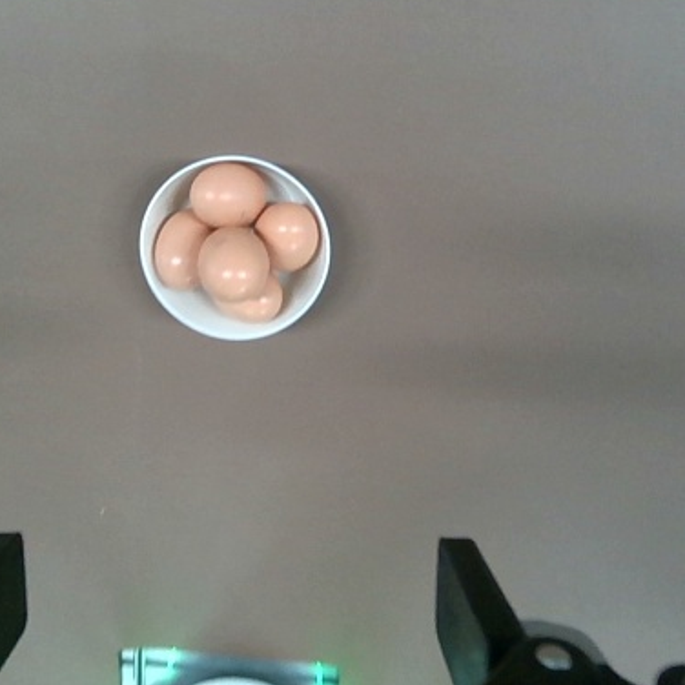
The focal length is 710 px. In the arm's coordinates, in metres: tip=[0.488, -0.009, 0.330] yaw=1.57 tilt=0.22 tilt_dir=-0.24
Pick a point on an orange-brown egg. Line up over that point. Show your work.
Orange-brown egg: pixel (288, 228)
Where the gripper would land: (284, 243)
Error right in the image ≈ 0.002 m
Error up in the image ≈ 0.009 m
Image right, in the arm's axes = (cos(yaw), sin(yaw)) = (cos(1.57), sin(1.57)) = (0.001, 1.000)
Image up, in the arm's axes = (-sin(yaw), cos(yaw)) = (-1.000, 0.001)
Move = error right * image right + error up * image up = 0.002 * (0.001, 1.000) + 0.009 * (-1.000, 0.001) = (-0.009, 0.002) m
Target = tip + move = (0.488, -0.009) + (-0.009, 0.002) = (0.479, -0.007) m
Distance to move = sqrt((-0.009)^2 + 0.002^2) = 0.009 m
Lined up to begin with (within 0.02 m)? 0.009 < 0.02, so yes
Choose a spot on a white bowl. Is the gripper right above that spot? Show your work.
White bowl: pixel (192, 306)
Where the gripper would land: (284, 243)
Error right in the image ≈ -0.062 m
Error up in the image ≈ -0.046 m
Image right, in the arm's axes = (cos(yaw), sin(yaw)) = (cos(1.57), sin(1.57)) = (0.001, 1.000)
Image up, in the arm's axes = (-sin(yaw), cos(yaw)) = (-1.000, 0.001)
Move = error right * image right + error up * image up = -0.062 * (0.001, 1.000) + (-0.046) * (-1.000, 0.001) = (0.046, -0.062) m
Target = tip + move = (0.488, -0.009) + (0.046, -0.062) = (0.534, -0.071) m
Distance to move = sqrt(0.046^2 + (-0.062)^2) = 0.077 m
Lined up (within 0.02 m)? 0.077 >= 0.02, so no
